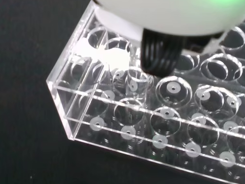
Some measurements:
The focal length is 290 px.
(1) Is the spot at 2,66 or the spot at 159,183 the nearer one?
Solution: The spot at 159,183.
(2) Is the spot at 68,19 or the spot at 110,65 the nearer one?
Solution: The spot at 110,65.
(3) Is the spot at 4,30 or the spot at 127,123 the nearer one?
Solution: The spot at 127,123.
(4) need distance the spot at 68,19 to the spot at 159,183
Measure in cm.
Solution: About 17.0 cm.
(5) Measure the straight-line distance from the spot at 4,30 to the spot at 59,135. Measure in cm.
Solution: About 11.9 cm.
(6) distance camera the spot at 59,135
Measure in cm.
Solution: About 21.3 cm.
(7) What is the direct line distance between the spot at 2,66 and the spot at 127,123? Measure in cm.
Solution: About 11.5 cm.
